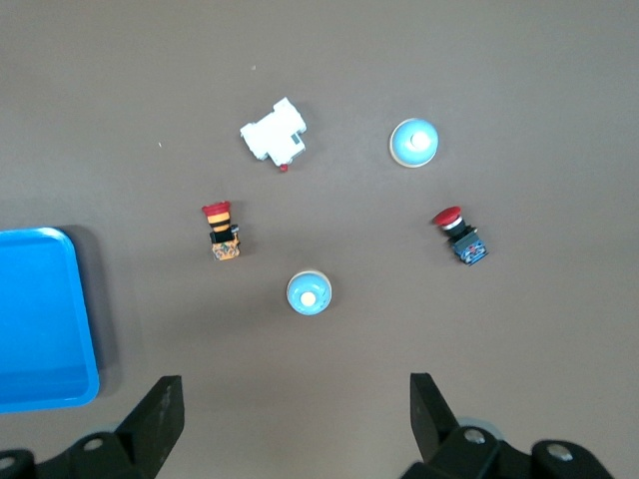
<question>For this image, determine the depth of the spot at pixel (544,348). (in centimetres) Roughly is fine. Leave out the unit.</question>
<answer>56</answer>
<question>What's the depth to the spot at pixel (436,224)? (in centimetres) Roughly is fine. Leave out the unit.</question>
<answer>54</answer>
<question>Let me know the depth of the spot at pixel (235,53). (in centimetres) Roughly is fine. Leave out the unit.</question>
<answer>52</answer>
<question>How much distance separates the camera from the spot at pixel (329,292)? (in centimetres) Roughly is fine. Leave out the unit.</question>
<answer>54</answer>
<question>Could you tell me how far apart the spot at pixel (157,289) and the spot at pixel (235,53) really are? (in centimetres) Roughly is fine. Leave out the unit.</question>
<answer>35</answer>
<question>Camera-to-spot at pixel (157,289) range? (in centimetres) Roughly is fine. Leave out the unit.</question>
<answer>56</answer>
